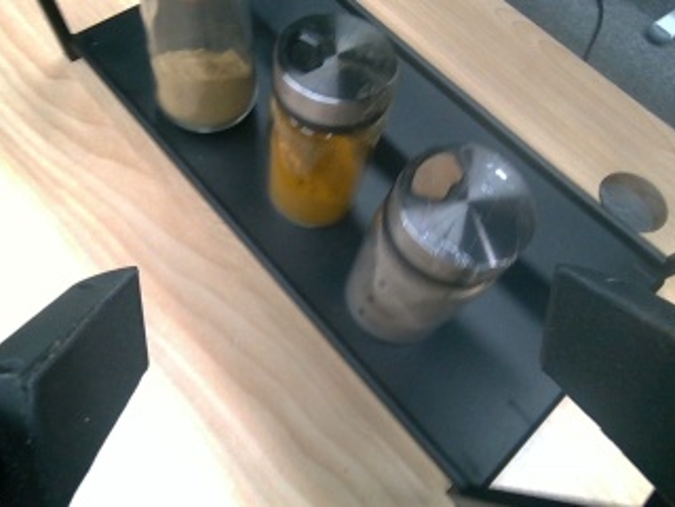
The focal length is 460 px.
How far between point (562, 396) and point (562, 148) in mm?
184

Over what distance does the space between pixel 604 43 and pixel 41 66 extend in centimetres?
200.1

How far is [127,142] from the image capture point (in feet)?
0.978

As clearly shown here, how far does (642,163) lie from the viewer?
1.205ft

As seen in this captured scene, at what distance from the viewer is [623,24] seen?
183.3cm

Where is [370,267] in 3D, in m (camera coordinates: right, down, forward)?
(0.016, 0.007, 0.232)

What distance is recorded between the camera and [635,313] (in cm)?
7.9

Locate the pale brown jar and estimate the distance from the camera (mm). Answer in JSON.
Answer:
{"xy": [446, 248], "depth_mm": 186}

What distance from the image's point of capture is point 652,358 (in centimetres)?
7.5

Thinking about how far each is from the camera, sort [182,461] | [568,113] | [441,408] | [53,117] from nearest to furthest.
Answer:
1. [182,461]
2. [441,408]
3. [53,117]
4. [568,113]

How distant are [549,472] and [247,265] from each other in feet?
0.685

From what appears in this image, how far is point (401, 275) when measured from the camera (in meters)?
0.210

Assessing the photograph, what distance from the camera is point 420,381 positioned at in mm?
269

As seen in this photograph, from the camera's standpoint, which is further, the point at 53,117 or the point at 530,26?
the point at 530,26

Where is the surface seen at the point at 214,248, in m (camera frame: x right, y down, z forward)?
(-0.077, -0.003, 0.281)

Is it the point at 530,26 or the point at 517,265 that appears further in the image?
the point at 530,26

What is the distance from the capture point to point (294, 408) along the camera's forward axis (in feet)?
0.831

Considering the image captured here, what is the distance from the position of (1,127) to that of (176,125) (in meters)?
0.117
